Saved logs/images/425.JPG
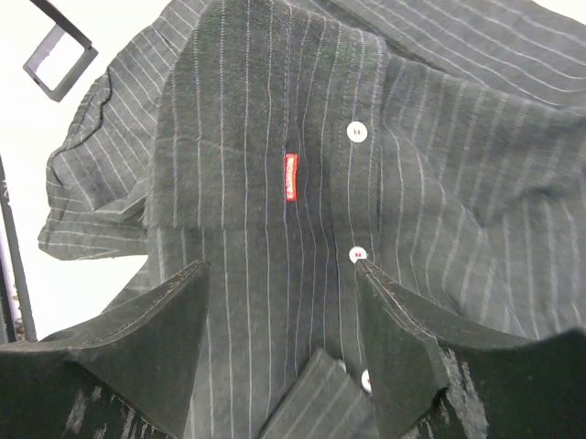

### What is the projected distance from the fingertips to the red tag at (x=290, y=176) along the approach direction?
approx. 6.6 centimeters

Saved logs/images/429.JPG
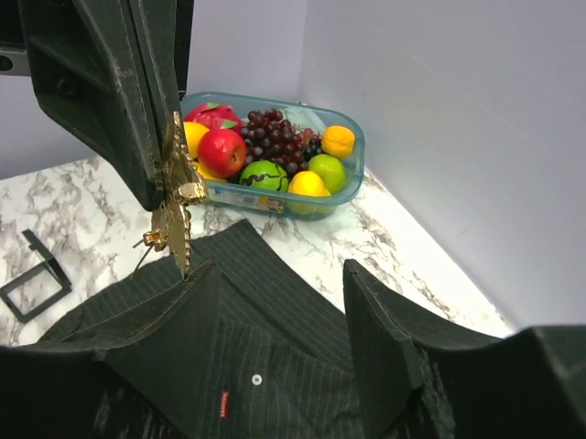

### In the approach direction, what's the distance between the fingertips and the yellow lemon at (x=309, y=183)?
approx. 34.4 centimeters

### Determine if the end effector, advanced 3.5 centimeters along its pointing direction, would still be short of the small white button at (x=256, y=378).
yes

